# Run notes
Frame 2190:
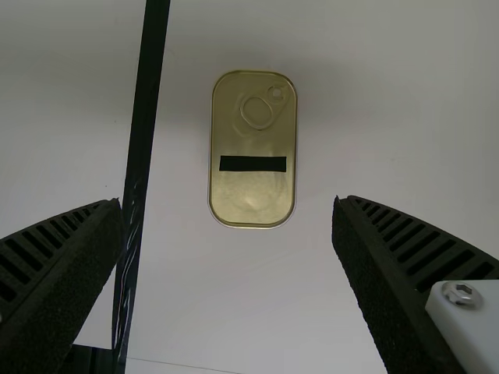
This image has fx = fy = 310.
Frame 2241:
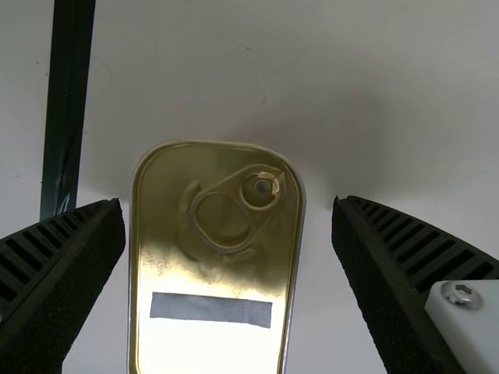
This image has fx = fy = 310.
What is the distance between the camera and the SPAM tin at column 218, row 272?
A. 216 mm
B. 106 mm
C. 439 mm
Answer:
B
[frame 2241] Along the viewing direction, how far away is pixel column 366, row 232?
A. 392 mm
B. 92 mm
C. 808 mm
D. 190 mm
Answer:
B
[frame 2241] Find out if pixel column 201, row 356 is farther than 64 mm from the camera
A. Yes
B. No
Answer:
A
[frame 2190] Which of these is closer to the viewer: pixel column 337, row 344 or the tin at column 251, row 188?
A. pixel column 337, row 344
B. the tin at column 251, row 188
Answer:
B
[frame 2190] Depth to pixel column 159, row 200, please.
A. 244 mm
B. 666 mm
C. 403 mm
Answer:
A
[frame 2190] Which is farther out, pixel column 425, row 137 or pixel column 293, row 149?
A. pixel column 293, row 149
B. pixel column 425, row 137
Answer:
B
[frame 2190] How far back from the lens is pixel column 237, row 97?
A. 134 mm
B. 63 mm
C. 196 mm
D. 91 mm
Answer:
C
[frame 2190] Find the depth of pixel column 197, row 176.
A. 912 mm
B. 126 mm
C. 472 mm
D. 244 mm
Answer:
D
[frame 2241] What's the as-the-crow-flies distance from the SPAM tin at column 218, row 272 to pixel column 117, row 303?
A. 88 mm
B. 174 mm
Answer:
A
